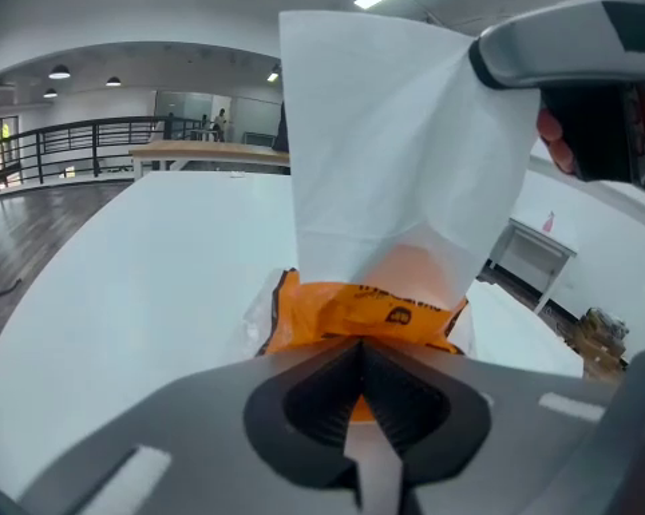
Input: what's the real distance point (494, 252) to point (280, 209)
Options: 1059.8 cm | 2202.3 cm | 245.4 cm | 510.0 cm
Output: 245.4 cm
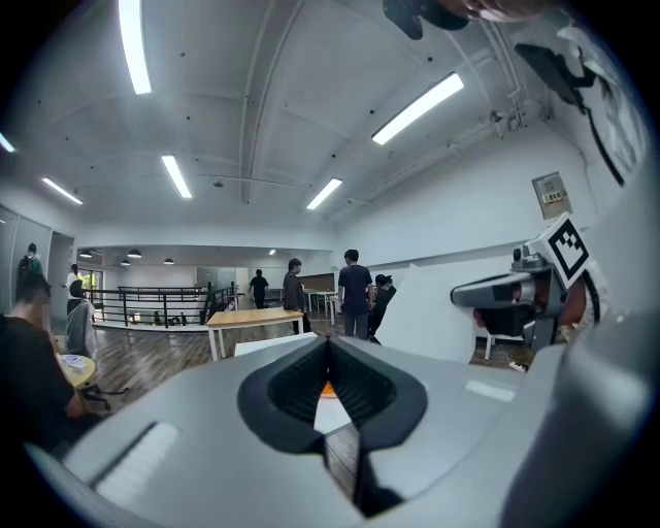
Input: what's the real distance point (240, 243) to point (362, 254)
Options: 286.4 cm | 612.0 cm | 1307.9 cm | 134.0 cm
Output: 286.4 cm
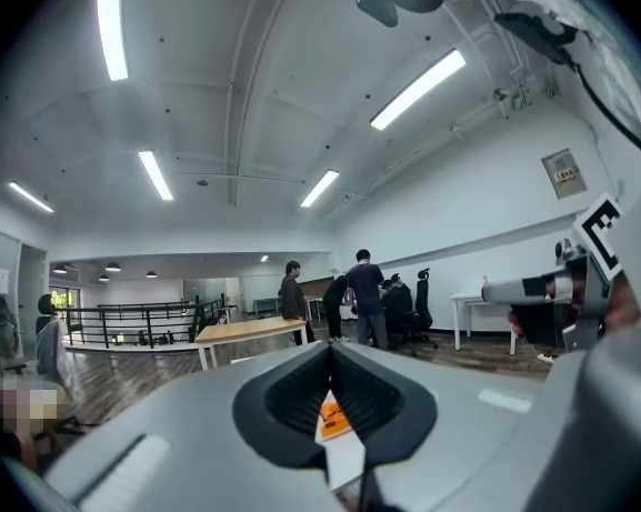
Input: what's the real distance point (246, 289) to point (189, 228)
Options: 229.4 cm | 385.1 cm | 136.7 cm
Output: 229.4 cm
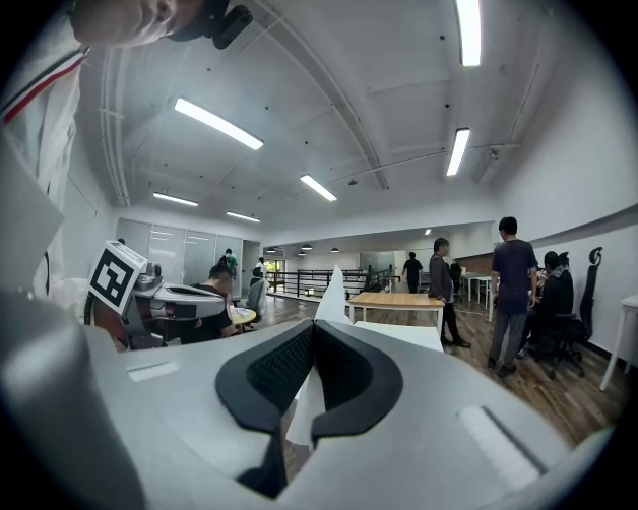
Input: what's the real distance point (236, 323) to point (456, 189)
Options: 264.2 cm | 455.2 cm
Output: 455.2 cm
